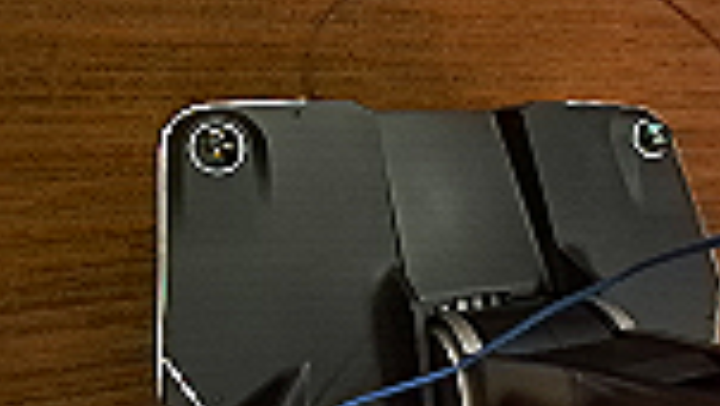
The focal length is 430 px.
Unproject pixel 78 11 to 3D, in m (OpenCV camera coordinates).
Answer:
(-0.439, -0.298, 0.685)

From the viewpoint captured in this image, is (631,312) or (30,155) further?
(30,155)

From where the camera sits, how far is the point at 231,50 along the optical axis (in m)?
0.733

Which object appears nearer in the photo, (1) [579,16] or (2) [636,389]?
(2) [636,389]

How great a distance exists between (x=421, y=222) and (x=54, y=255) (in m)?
0.525

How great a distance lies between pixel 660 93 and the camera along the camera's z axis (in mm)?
926

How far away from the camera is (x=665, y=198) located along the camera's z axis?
0.553 m

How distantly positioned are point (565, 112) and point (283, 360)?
0.454 meters

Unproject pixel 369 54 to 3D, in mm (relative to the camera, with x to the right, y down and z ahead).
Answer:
(18, -271, 789)

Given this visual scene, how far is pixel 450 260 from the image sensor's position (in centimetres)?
48.6

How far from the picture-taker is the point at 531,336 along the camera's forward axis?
0.353 m

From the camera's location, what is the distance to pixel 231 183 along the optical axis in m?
0.438

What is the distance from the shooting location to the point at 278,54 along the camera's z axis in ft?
2.456

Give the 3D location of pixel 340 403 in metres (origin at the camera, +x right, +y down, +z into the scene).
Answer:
(-0.017, 0.181, 0.391)

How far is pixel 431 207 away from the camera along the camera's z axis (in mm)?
506

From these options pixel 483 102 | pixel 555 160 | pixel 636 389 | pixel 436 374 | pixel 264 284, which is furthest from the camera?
pixel 483 102

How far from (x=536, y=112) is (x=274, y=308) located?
396 mm

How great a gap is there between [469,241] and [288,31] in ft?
1.632

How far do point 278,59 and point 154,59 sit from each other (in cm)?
19.6

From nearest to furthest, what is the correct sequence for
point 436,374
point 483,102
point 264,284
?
point 436,374 < point 264,284 < point 483,102

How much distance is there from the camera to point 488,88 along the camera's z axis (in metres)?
0.840

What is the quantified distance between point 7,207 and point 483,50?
83.2 centimetres

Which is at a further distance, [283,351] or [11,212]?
[11,212]
